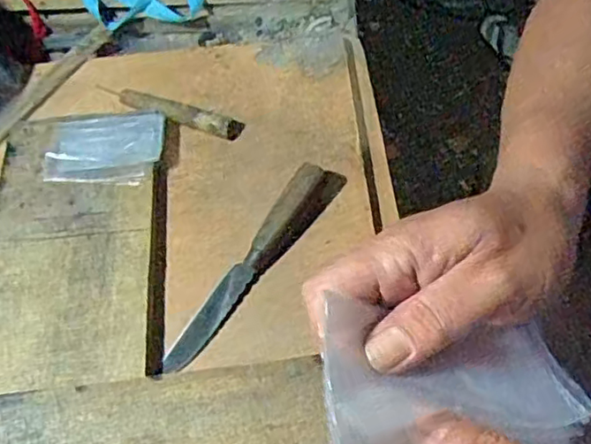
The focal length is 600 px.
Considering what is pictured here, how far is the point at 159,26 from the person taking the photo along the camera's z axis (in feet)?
2.593

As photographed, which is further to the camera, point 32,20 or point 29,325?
point 32,20

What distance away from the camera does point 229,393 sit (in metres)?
0.484

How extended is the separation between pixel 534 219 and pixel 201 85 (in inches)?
20.34

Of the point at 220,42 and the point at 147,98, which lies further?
the point at 220,42

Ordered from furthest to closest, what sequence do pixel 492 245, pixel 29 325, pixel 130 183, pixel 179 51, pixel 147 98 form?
pixel 179 51
pixel 147 98
pixel 130 183
pixel 29 325
pixel 492 245

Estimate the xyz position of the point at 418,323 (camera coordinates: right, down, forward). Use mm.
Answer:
(49, 41, 244)

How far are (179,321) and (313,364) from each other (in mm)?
135

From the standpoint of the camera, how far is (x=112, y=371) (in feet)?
1.686

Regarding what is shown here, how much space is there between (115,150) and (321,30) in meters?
0.317

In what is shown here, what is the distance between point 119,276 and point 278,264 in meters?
0.150

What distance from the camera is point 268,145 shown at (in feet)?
2.165

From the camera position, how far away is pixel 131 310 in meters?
0.542

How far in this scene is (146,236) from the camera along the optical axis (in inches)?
23.10

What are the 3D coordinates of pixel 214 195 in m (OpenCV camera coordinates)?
(-0.085, -0.028, 0.632)

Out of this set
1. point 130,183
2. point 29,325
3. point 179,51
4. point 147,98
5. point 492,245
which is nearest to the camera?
point 492,245

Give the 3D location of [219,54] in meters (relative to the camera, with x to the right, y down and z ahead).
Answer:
(-0.093, -0.205, 0.739)

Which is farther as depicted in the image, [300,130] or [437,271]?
[300,130]

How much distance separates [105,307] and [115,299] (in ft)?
0.036

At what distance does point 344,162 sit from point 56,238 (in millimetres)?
302

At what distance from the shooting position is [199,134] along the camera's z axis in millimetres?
668

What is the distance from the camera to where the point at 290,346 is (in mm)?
545

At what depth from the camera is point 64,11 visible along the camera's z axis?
30.94 inches
